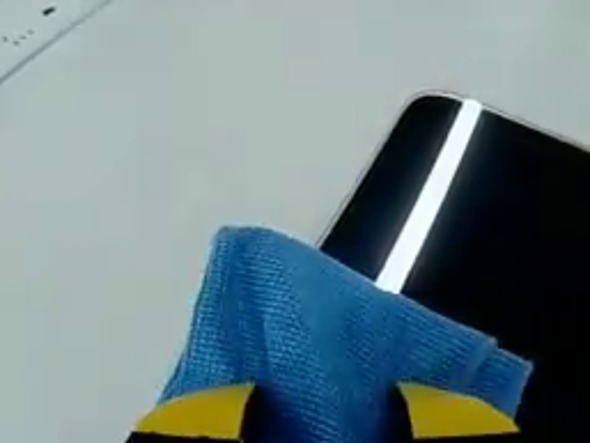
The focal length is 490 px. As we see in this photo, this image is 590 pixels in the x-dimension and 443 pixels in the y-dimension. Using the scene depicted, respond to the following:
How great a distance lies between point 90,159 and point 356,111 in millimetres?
121

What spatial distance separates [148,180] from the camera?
0.19 metres

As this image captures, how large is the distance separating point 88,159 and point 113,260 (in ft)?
0.18

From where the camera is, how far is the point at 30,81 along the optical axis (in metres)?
0.23

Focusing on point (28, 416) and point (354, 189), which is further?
point (354, 189)

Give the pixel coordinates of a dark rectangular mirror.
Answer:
(536,281)

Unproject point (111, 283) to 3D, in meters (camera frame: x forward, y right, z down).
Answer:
(0.165, -0.066, 0.023)

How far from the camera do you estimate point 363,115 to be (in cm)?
21.2

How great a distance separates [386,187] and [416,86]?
72 mm

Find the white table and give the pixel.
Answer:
[125,74]

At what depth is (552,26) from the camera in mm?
262

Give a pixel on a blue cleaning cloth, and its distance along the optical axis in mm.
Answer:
[340, 384], 121 mm

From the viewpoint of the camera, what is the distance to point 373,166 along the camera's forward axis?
7.40 inches

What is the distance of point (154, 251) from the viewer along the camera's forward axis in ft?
0.57

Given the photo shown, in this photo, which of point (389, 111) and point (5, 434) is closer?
point (5, 434)

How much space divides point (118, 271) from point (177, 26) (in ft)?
0.52

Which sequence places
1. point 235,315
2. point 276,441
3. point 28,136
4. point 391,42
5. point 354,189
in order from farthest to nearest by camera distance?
point 391,42 > point 28,136 > point 354,189 > point 235,315 > point 276,441

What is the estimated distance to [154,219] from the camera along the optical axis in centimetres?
18.1

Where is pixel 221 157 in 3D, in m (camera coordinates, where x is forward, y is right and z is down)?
(0.199, -0.030, -0.026)

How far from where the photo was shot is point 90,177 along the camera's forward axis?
0.19 m
